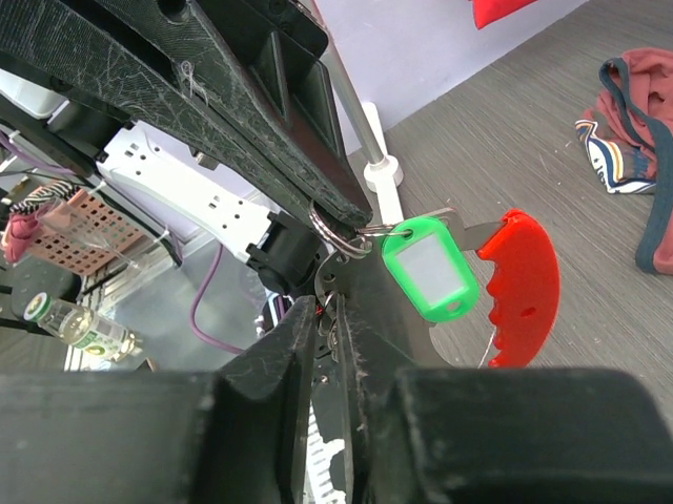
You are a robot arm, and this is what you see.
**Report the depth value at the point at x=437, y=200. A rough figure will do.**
59 centimetres

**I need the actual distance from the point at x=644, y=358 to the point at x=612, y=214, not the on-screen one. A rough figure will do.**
17 centimetres

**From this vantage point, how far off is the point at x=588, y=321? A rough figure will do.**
41 centimetres

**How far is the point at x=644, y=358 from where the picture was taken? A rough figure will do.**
37 centimetres

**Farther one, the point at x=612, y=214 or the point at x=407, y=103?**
the point at x=407, y=103

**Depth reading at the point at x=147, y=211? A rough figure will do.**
77 centimetres

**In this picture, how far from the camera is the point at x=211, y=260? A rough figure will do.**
76 centimetres

